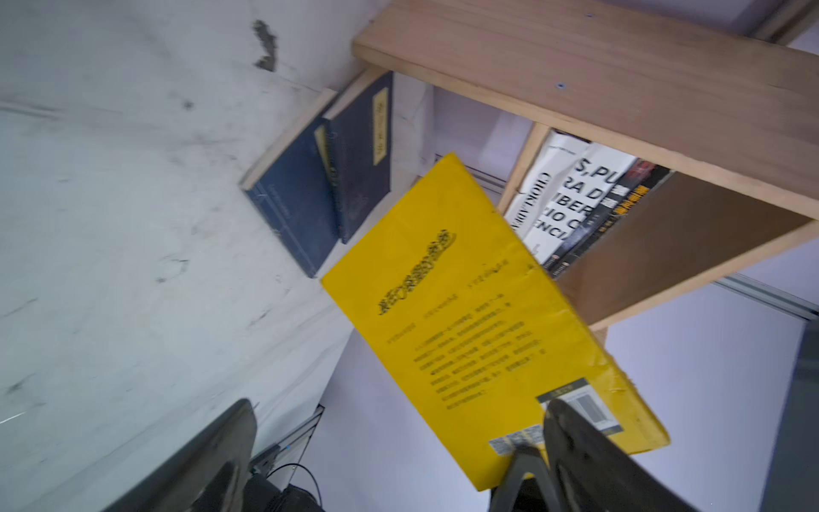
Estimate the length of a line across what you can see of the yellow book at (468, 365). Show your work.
Actual size ≈ 13.4 cm
Edge pixels: (415, 406), (562, 295)
Size in the image = √((562 - 415)² + (406 - 295)²) = 184 px
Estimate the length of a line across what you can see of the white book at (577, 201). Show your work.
Actual size ≈ 4.3 cm
Edge pixels: (559, 186), (590, 212)
Size in the image = √((590 - 559)² + (212 - 186)²) = 40 px
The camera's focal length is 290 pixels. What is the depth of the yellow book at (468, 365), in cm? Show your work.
Distance = focal length × actual size / size in the image = 290 × 13.4 / 184 = 21.1 cm
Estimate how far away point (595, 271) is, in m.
0.546
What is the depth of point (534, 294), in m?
0.174
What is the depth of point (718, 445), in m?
0.639
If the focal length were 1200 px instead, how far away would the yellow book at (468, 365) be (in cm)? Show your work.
Distance = focal length × actual size / size in the image = 1200 × 13.4 / 184 = 87.4 cm
